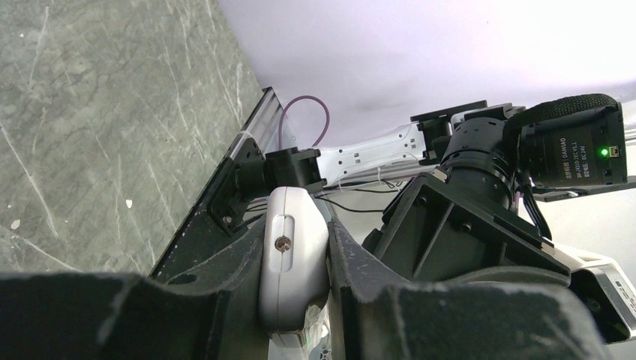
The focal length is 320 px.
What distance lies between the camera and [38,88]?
0.973 feet

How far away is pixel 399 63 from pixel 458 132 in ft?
1.514

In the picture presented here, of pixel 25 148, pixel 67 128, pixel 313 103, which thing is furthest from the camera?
pixel 313 103

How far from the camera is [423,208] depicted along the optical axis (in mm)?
190

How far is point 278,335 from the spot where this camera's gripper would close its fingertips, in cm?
5.7

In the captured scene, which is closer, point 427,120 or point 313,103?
point 427,120

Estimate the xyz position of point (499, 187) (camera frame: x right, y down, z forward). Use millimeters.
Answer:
(128, 4, 225)

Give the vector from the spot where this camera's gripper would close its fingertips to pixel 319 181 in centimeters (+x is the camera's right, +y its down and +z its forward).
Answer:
(0.9, -1.8, 35.7)

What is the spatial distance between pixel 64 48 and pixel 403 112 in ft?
2.092

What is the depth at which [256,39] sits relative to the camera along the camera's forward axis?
67.8cm

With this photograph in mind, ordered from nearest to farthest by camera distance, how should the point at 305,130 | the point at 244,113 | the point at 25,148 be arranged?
the point at 25,148 → the point at 244,113 → the point at 305,130

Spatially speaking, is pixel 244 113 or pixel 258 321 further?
pixel 244 113

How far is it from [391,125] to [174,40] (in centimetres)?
50.7

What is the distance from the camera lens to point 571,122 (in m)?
0.218

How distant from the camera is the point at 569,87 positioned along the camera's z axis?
2.292ft

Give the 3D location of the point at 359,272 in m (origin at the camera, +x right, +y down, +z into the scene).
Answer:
(0.012, 0.025, 0.088)

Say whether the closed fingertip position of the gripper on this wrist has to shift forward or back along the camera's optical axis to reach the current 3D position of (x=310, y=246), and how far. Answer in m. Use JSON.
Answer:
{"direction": "back", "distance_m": 0.042}

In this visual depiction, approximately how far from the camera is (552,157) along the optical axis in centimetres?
22.5

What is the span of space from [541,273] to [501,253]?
21 millimetres

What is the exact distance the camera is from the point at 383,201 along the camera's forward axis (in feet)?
2.936

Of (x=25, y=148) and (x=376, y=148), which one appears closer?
(x=25, y=148)

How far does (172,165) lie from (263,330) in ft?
1.265

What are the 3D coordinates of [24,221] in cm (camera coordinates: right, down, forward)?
(-24.7, 3.3, 27.0)

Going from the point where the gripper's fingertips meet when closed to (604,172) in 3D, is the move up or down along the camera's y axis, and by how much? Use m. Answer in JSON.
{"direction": "up", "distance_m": 0.023}

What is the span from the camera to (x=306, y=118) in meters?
0.799

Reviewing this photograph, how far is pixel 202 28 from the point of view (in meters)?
0.551

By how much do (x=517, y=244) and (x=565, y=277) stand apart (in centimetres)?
2.9
